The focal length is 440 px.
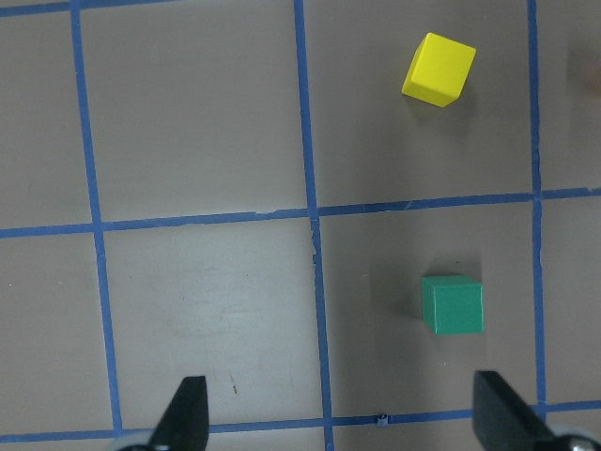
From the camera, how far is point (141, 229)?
0.479 metres

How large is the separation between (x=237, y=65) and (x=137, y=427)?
42.0 cm

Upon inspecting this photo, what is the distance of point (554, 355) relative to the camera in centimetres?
48.1

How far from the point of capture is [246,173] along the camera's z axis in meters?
0.472

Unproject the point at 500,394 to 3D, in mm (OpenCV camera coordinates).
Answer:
(57, 48, 126)

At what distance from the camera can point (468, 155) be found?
466mm

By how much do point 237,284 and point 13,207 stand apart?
0.857ft

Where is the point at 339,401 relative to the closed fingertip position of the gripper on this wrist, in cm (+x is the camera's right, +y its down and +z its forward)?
(2.9, 13.9, 32.9)

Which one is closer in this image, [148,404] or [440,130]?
[440,130]

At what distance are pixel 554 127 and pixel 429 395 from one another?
321 mm

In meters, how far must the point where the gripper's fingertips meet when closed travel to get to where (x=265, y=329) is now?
0.334

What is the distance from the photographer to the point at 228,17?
46.0 cm

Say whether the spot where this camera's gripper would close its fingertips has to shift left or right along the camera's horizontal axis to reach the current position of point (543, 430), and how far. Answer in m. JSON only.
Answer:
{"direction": "right", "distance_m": 0.049}

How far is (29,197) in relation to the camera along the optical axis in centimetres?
47.9

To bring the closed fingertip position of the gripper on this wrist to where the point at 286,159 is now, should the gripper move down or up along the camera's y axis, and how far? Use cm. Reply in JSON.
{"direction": "up", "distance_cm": 13.1}

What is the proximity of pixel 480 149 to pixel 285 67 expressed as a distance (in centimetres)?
22.6

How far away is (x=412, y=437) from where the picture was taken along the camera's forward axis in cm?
49.1

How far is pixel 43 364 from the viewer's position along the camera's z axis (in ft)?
1.618

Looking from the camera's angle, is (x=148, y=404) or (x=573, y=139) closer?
(x=573, y=139)

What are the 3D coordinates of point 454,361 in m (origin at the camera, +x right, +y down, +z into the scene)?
(0.169, 0.149, 0.483)

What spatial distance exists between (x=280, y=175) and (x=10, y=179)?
11.69 inches

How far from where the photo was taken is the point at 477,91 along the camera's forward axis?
0.461 metres

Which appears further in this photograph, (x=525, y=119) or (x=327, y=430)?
(x=327, y=430)

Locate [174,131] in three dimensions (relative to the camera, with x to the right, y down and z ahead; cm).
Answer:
(-13.9, -10.4, 47.0)

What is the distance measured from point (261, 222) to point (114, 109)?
200 millimetres
